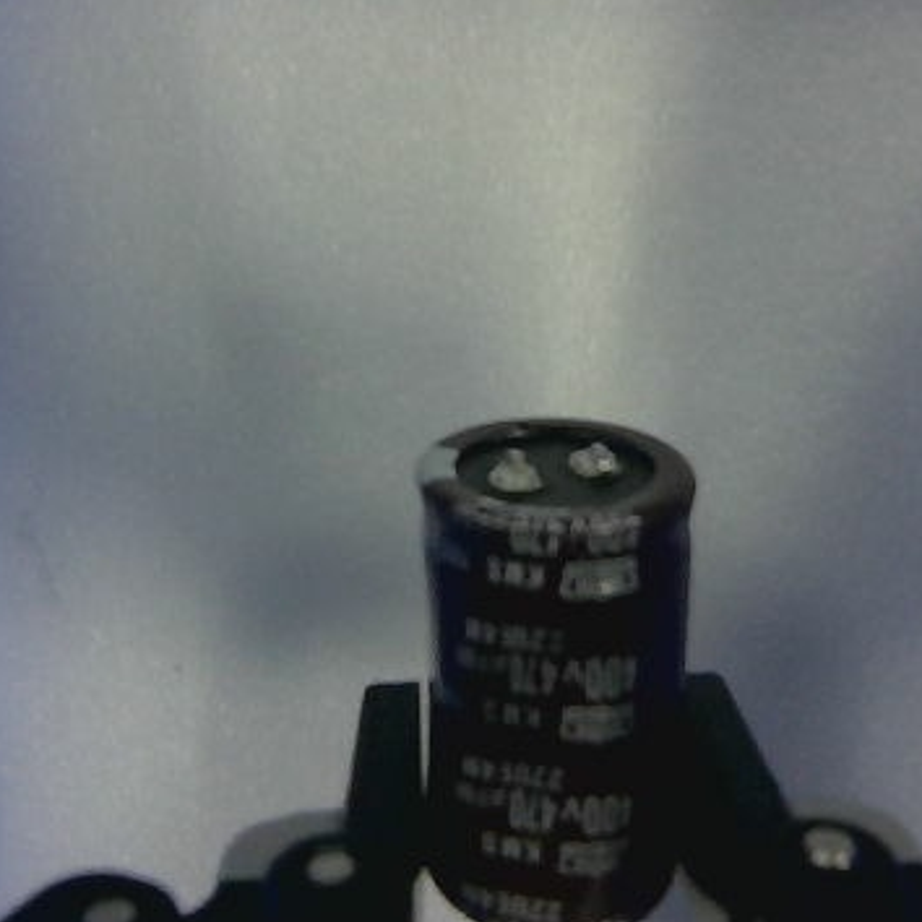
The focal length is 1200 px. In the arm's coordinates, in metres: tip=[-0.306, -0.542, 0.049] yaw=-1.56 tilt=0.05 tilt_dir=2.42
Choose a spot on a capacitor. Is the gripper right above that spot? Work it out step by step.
Capacitor: at (553, 516)
Where the gripper would land: (542, 752)
Gap right in the image ≈ 0.000 m
Gap up in the image ≈ 0.042 m
Image right, in the arm's axes = (cos(yaw), sin(yaw)) = (cos(-1.56), sin(-1.56)) = (0.011, -1.000)
Image up, in the arm's axes = (-sin(yaw), cos(yaw)) = (1.000, 0.011)
Move = gap right × image right + gap up × image up = 0.000 × (0.011, -1.000) + 0.042 × (1.000, 0.011) = (0.042, 0.000) m
Goal = tip + move = (-0.306, -0.542) + (0.042, 0.000) = (-0.264, -0.542) m
Distance to move = √(0.042² + 0.000²) = 0.042 m
Lined up (within 0.02 m)? 0.042 ≥ 0.02, so no
